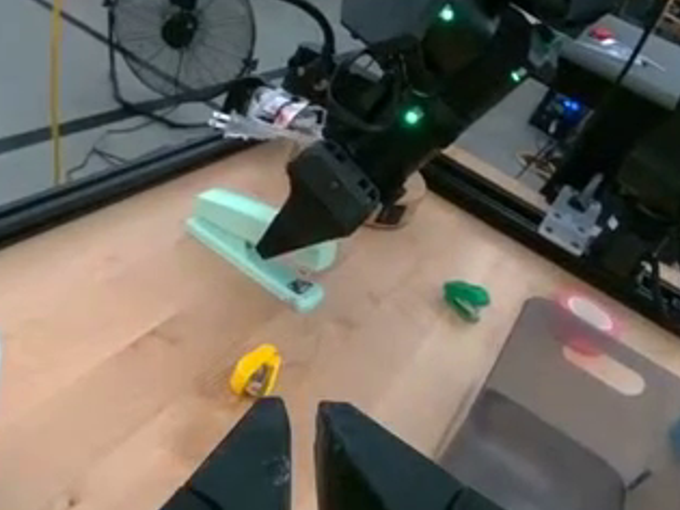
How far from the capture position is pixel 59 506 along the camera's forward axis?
31.1 cm

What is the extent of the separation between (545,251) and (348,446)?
0.735 m

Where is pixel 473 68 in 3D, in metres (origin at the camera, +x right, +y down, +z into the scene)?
(0.075, -0.107, 0.429)

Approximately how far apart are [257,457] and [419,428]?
40.8cm

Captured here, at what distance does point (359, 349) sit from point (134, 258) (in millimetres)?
177

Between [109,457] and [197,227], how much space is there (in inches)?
9.15

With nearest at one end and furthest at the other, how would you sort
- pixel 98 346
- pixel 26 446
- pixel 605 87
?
pixel 26 446, pixel 98 346, pixel 605 87

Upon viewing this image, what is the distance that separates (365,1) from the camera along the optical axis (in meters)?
0.394

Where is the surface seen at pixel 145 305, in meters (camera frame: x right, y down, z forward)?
(-0.131, 0.034, 0.455)

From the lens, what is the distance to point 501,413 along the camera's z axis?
52.5cm

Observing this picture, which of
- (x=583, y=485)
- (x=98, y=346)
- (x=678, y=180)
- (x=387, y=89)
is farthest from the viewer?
(x=678, y=180)

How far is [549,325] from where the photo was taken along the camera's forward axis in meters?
0.514

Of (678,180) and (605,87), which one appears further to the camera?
(605,87)

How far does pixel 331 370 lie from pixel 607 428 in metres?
0.202

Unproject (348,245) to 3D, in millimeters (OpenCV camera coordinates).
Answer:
(5, -8, 637)

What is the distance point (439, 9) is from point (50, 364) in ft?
0.933

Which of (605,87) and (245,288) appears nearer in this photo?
(245,288)

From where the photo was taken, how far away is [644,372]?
50.4 centimetres

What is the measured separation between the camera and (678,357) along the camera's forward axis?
72.3 centimetres

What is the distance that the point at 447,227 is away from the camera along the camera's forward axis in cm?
75.2

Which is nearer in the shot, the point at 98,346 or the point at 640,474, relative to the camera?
the point at 98,346

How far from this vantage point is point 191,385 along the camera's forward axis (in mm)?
414

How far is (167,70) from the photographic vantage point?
275.6cm
